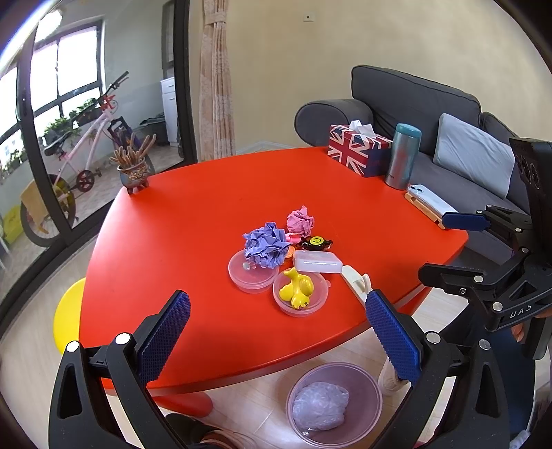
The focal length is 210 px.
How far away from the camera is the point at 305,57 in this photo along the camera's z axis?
46.70 inches

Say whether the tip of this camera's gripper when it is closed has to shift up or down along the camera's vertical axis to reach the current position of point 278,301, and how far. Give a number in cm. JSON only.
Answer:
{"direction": "down", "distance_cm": 3.4}

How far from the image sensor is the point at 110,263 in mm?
263

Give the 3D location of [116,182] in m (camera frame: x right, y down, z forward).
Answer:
(-1.510, -0.483, 1.502)

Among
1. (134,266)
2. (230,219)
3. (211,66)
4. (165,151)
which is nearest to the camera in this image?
(134,266)

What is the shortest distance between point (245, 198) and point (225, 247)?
0.136 meters

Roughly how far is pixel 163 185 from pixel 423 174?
863 millimetres

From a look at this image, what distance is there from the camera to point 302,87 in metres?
1.368

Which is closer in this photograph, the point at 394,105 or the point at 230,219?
the point at 230,219

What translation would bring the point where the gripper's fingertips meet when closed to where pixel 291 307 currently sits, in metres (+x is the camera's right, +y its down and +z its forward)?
(0.013, 0.039, 0.077)

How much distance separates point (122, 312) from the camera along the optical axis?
0.205m

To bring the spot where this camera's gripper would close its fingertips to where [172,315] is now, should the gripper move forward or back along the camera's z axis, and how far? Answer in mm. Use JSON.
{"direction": "back", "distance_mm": 43}

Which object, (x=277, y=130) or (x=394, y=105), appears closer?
(x=394, y=105)

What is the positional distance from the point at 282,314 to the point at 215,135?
137.8 centimetres

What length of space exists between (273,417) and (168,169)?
1627 millimetres

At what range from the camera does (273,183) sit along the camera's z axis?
449 mm

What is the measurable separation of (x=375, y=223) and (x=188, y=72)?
1539mm

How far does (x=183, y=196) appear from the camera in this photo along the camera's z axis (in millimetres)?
410

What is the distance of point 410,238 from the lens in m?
0.325

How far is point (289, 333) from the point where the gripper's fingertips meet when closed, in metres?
0.105

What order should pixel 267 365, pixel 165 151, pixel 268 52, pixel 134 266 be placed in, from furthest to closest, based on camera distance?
pixel 165 151 > pixel 268 52 > pixel 134 266 > pixel 267 365

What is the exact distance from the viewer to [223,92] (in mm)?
1117

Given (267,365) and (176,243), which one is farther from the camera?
(176,243)

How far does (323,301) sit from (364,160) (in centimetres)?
39.5

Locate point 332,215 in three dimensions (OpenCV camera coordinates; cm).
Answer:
(9.4, -3.5, 36.8)

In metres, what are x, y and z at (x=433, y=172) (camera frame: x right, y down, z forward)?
(0.647, -0.262, 0.691)

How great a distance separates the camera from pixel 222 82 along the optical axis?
1.059 metres
